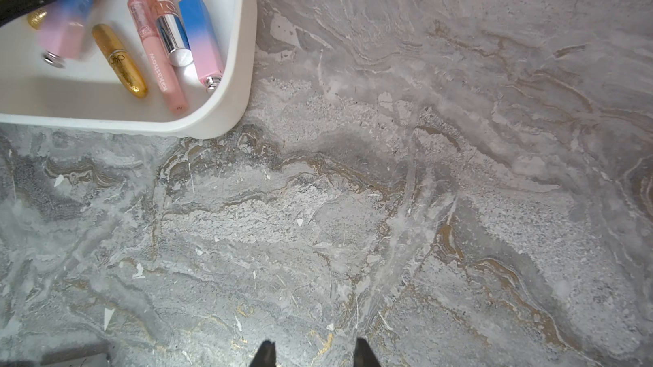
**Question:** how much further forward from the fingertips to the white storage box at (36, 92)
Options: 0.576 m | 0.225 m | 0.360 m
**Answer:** 0.225 m

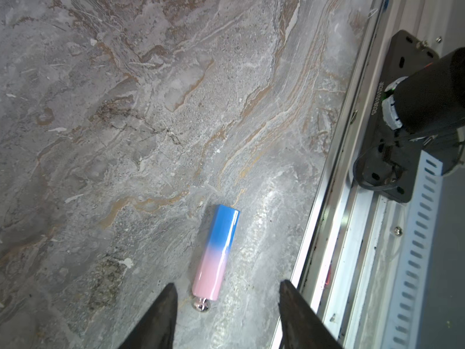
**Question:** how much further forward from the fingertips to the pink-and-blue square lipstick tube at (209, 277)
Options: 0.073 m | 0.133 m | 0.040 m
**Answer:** 0.040 m

